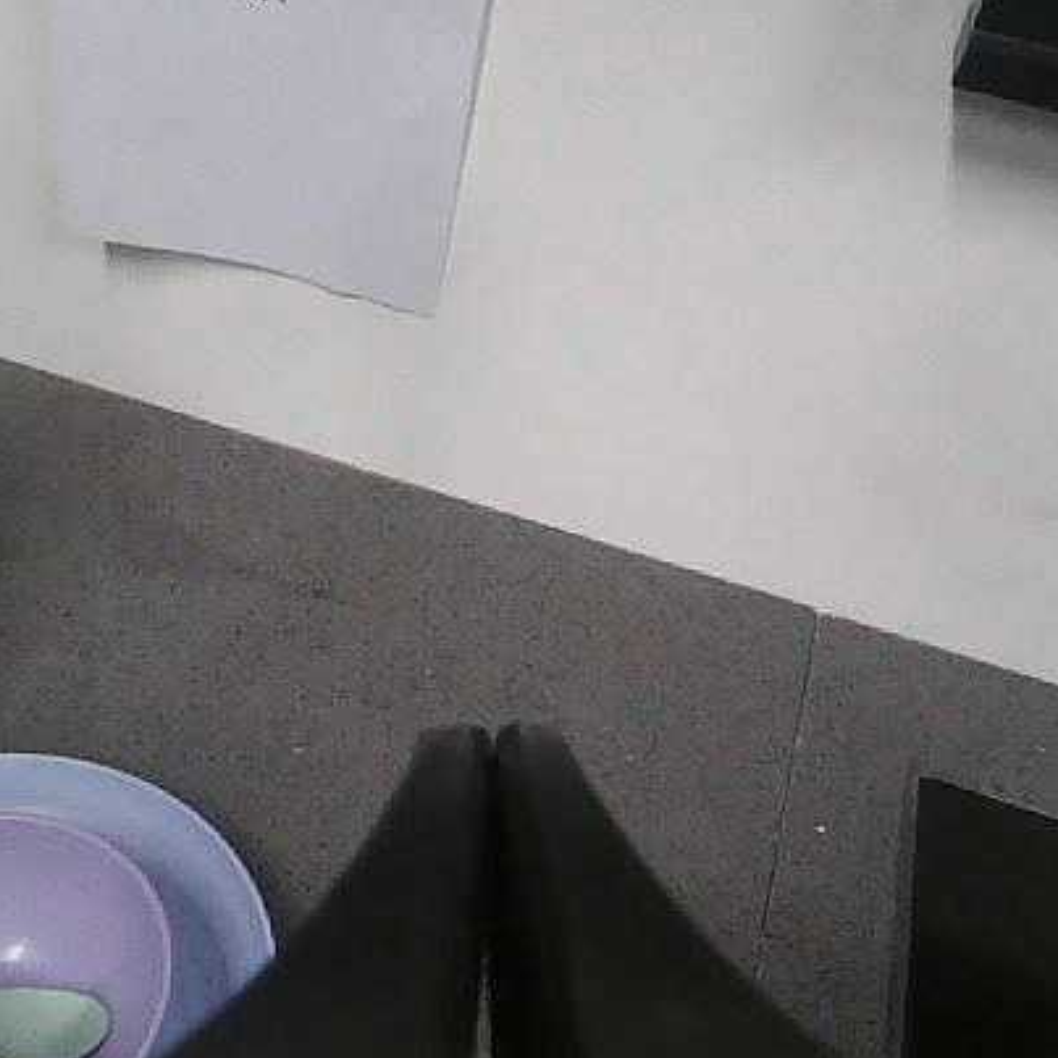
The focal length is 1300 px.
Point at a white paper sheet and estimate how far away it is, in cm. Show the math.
Location: (279, 90)
Endpoints: (53, 111), (471, 111)
Apparent span = 471 - 53 = 418 px
Actual span: about 21.6 cm
Distance = focal length * actual span / apparent span = 1300 * 21.6 / 418 = 67.2 cm
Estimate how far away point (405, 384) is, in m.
0.733
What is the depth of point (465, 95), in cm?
62.4
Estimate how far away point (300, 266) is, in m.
0.706
